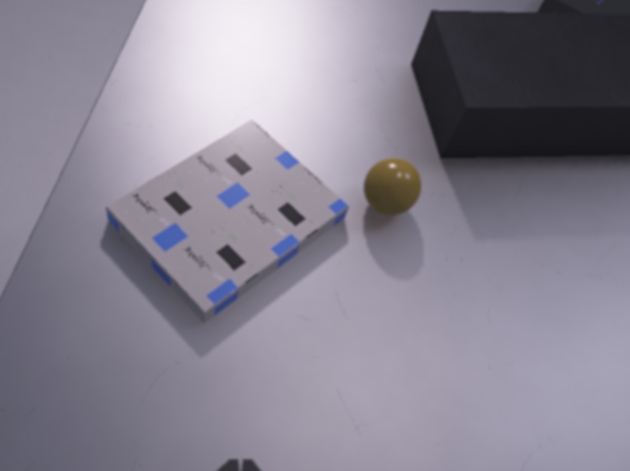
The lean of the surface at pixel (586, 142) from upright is 0°.
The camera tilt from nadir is 35°.
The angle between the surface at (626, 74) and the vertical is 90°.
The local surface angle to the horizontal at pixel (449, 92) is 90°.
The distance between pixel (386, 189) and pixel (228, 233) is 12 centimeters.
